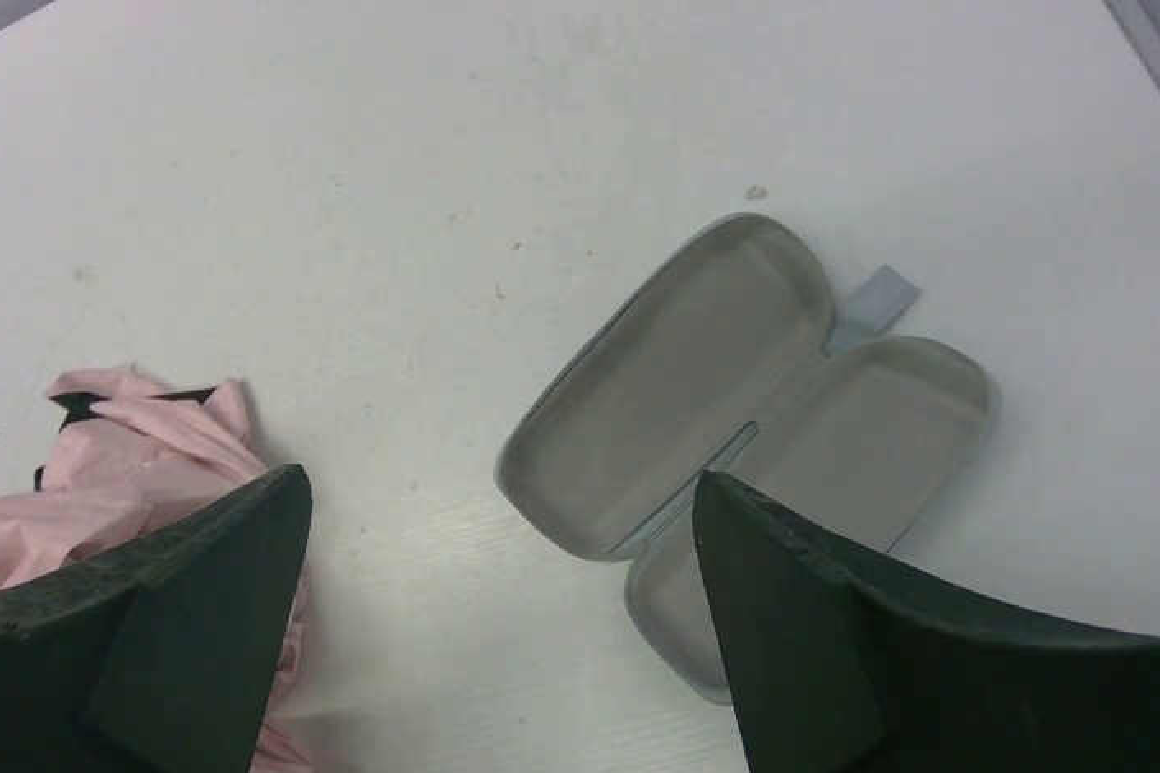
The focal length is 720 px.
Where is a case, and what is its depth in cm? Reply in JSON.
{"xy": [735, 382], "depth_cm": 34.4}
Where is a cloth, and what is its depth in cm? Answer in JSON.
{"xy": [148, 456], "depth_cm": 39.6}
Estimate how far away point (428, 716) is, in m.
0.363
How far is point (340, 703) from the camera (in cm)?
37.8
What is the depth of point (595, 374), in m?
0.341
